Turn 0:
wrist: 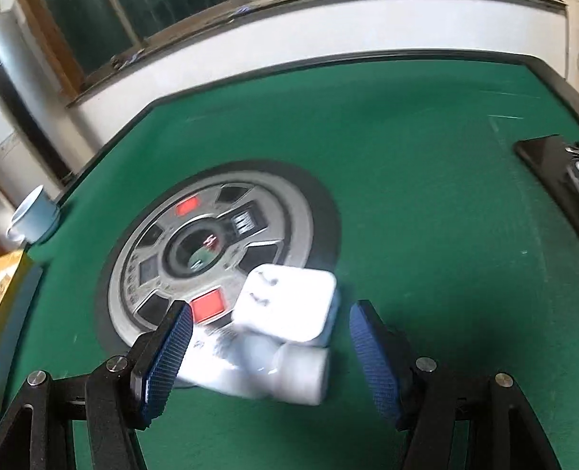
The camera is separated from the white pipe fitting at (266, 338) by 14cm.
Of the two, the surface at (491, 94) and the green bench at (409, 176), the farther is the surface at (491, 94).
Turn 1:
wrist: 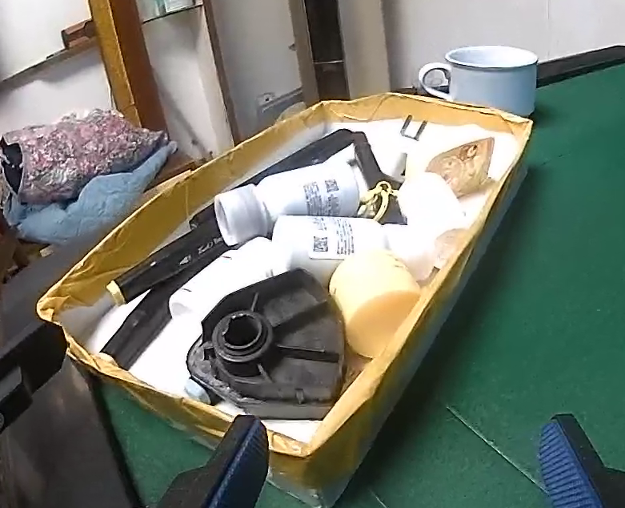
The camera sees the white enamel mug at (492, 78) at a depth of 37cm.
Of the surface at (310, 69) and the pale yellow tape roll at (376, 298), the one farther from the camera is the surface at (310, 69).
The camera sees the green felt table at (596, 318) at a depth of 21cm.
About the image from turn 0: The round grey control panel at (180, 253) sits 24cm from the camera.
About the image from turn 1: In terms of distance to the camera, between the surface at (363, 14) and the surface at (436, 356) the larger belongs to the surface at (363, 14).
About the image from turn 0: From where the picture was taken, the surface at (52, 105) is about 118cm away.
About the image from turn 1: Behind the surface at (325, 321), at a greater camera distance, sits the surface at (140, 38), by 140cm.
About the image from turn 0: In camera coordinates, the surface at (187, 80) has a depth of 121cm.
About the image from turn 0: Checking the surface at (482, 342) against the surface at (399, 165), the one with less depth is the surface at (482, 342).
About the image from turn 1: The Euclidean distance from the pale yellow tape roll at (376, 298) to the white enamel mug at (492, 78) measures 27cm.
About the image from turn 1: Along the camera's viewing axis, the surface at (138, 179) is 143cm out.
